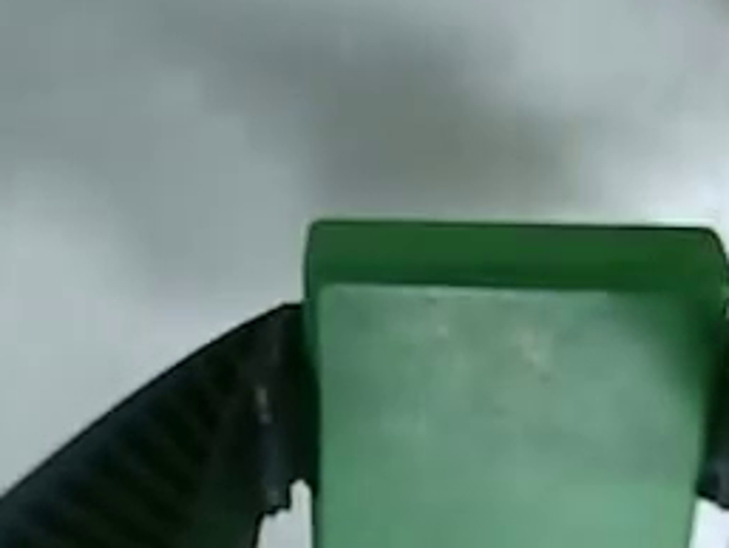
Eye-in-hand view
depth from camera for the green square near <514, 396>
Answer: Approx. 0.118 m.
What's the range from the camera to the surface at <483, 333>?
Answer: Approx. 0.114 m.
What's the range from the camera to the surface at <710, 330>?
Answer: Approx. 0.113 m.
What distance separates the surface at <248, 506> from the camera?
Answer: Approx. 0.111 m.
If you stretched a string from the surface at <225, 100> straight to the green square near <514, 396>, how long would it be?
Answer: Approx. 0.041 m.
